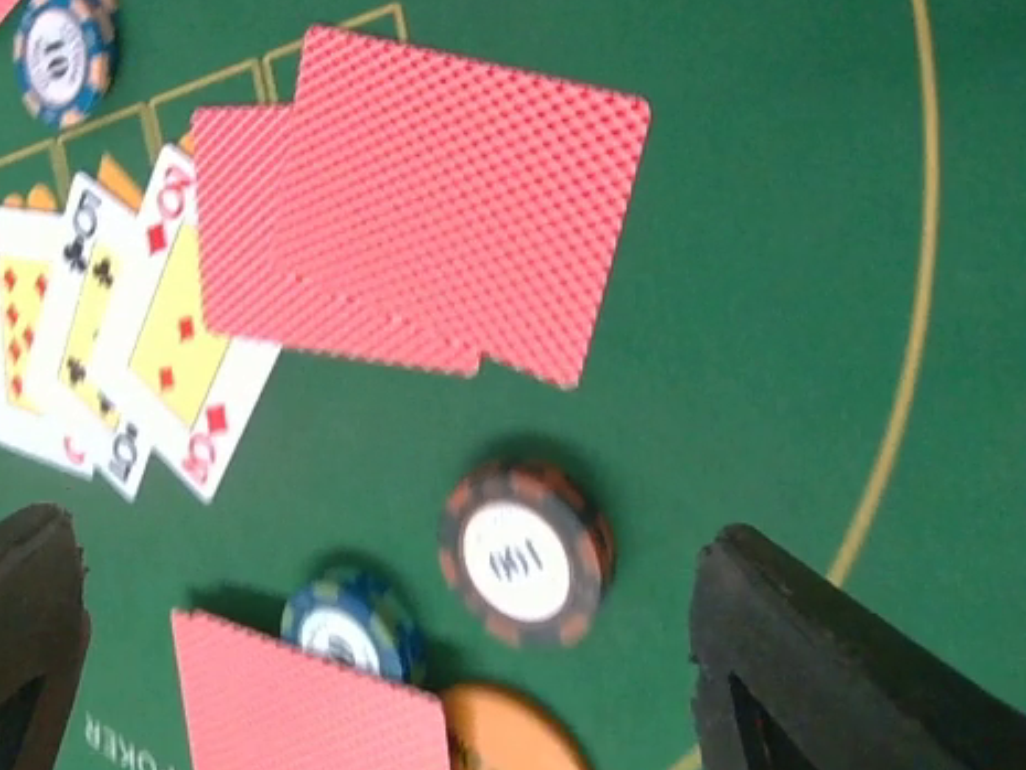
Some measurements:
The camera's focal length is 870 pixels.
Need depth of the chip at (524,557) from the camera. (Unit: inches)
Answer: The chip at (524,557) sits about 7.5 inches away.
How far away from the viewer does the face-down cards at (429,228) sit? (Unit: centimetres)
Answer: 20.2 centimetres.
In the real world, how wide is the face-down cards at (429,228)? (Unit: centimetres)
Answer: Probably around 7.6 centimetres.
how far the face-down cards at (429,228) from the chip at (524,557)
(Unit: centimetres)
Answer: Roughly 7.6 centimetres.
